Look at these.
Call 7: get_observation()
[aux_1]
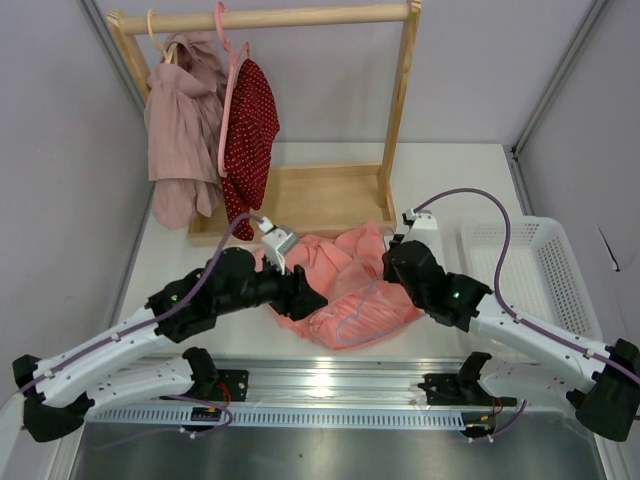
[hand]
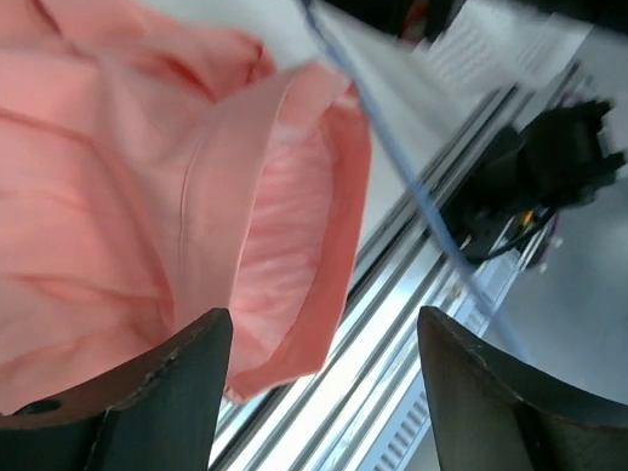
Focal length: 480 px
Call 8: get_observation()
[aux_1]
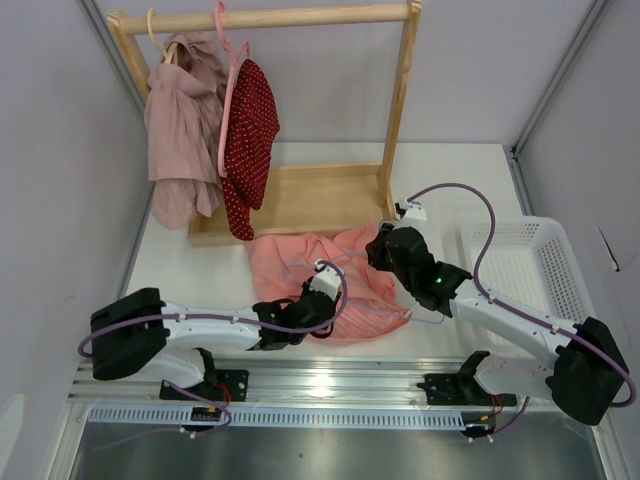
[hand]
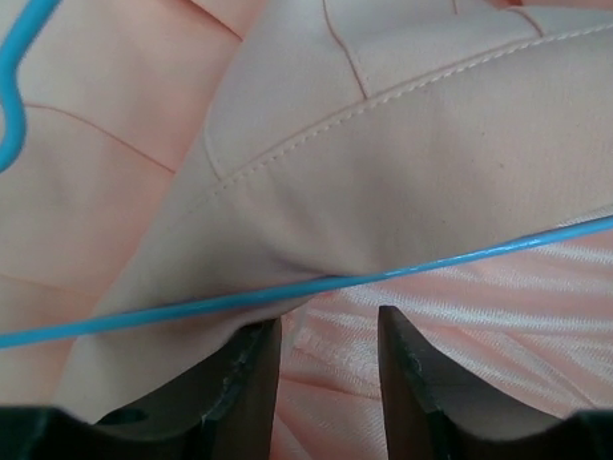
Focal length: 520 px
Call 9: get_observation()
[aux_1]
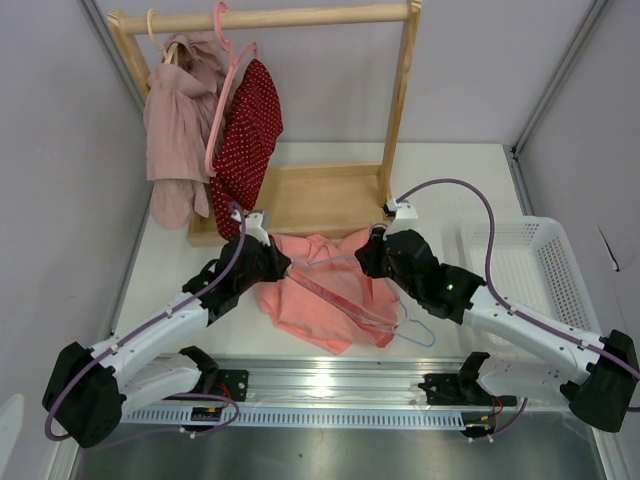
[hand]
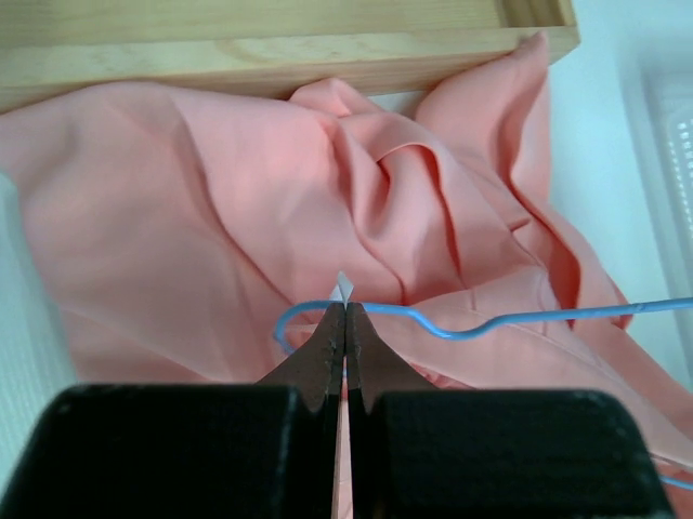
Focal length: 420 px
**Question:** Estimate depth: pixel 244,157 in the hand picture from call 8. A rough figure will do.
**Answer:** 11 cm, roughly.

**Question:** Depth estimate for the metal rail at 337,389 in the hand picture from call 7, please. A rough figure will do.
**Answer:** Depth: 39 cm.

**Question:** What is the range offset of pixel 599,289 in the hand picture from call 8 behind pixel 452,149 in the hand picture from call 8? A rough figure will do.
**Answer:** 7 cm.

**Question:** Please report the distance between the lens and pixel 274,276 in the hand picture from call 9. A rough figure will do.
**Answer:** Around 21 cm.

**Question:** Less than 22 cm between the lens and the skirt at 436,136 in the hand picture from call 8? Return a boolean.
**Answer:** true

